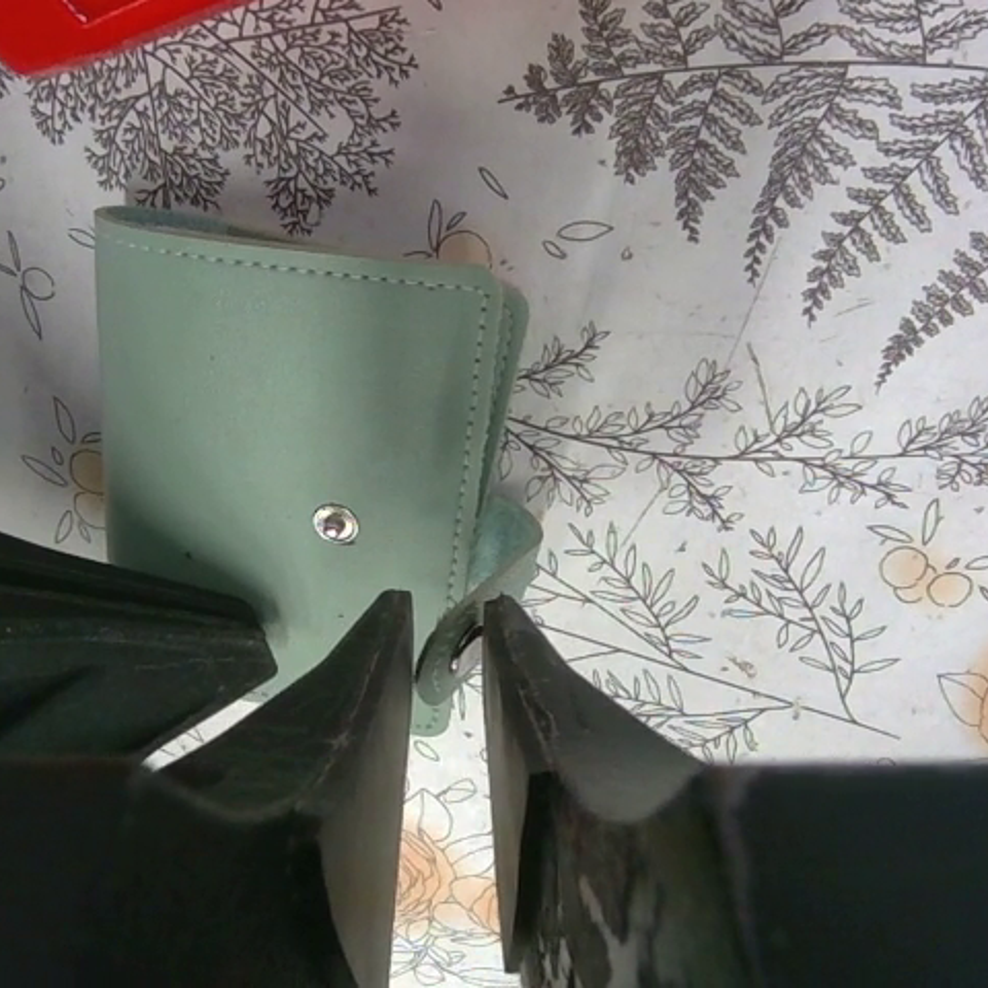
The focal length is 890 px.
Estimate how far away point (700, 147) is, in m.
0.15
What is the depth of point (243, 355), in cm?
15.3
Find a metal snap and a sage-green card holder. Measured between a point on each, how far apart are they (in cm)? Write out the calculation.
Metal snap: at (336, 523), depth ~ 16.7 cm
Sage-green card holder: at (305, 361), depth ~ 15.1 cm
Gap across the image ~ 2.8 cm
Depth gap = 16.7 - 15.1 = 1.6 cm
Total distance = sqrt(gap across the image**2 + depth gap**2) = sqrt(2.8**2 + 1.6**2) = 3.2 cm
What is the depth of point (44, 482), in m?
0.20
